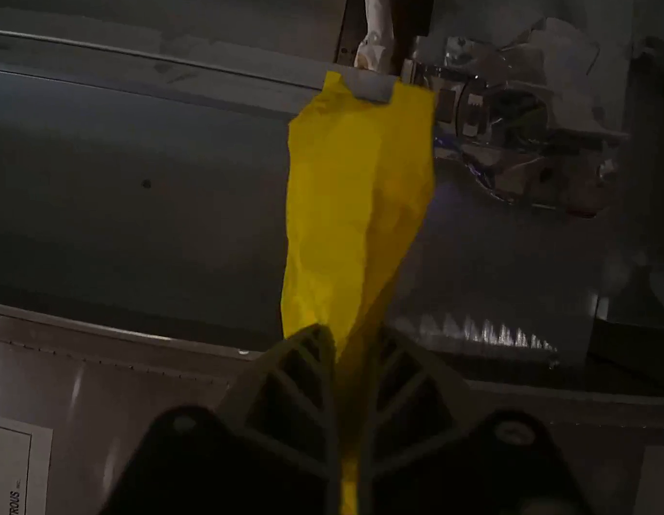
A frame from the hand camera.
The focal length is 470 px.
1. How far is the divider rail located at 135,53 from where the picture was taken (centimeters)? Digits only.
18.5
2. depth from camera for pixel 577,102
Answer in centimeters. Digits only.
17.6
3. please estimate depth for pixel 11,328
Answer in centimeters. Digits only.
17.0
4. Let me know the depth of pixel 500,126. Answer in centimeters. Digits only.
17.7
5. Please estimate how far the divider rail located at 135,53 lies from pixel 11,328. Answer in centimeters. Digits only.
11.9
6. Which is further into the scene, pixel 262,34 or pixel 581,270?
pixel 262,34
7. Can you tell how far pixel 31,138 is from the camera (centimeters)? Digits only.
26.1
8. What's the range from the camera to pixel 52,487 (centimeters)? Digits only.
18.5
